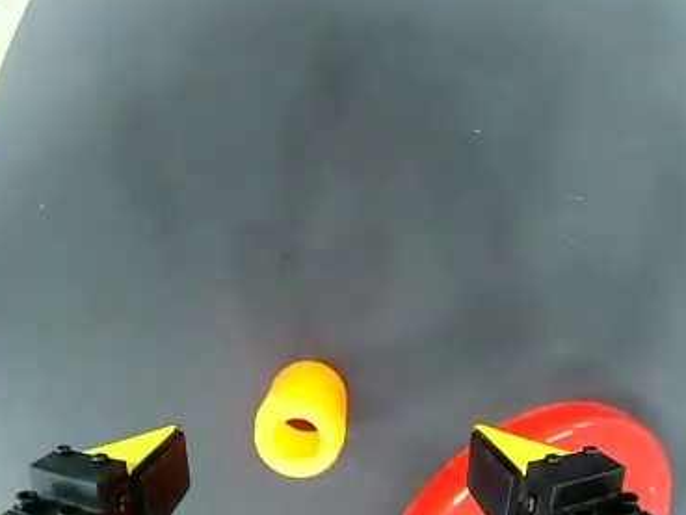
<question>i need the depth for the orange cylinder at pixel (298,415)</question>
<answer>About 4.0 inches.</answer>
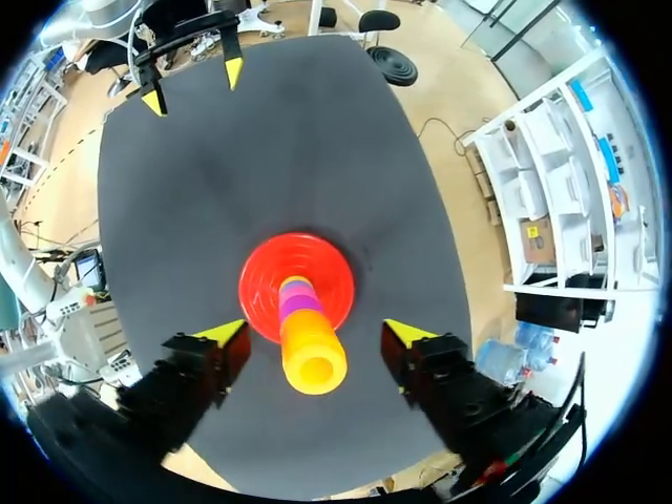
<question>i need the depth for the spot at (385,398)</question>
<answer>About 13.2 inches.</answer>
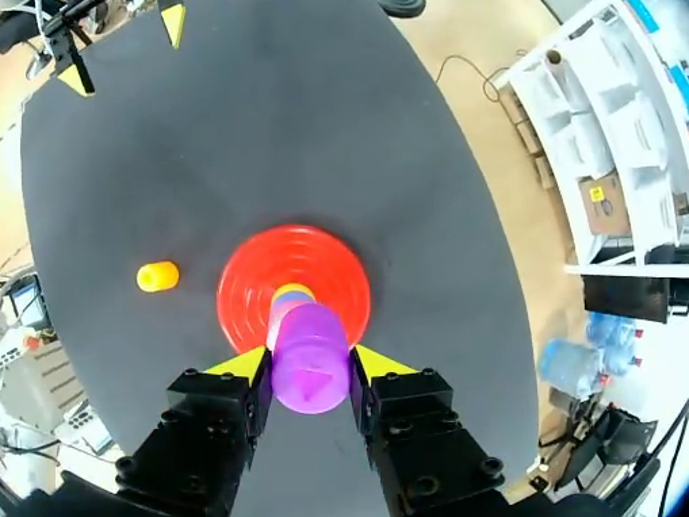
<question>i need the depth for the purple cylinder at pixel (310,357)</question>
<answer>About 3.5 inches.</answer>
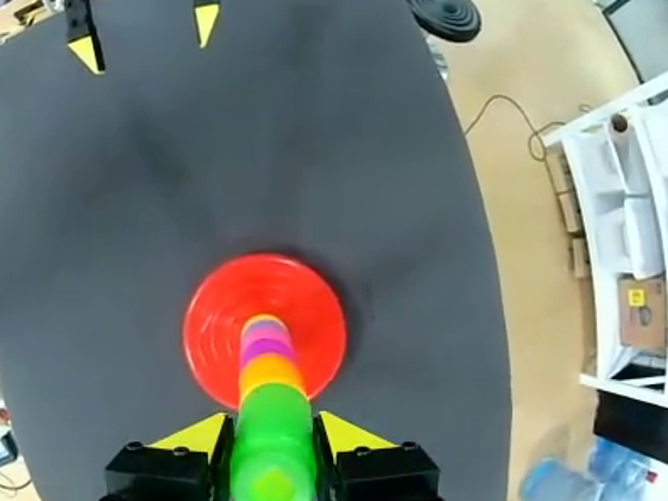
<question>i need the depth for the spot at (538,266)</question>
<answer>About 50.4 inches.</answer>
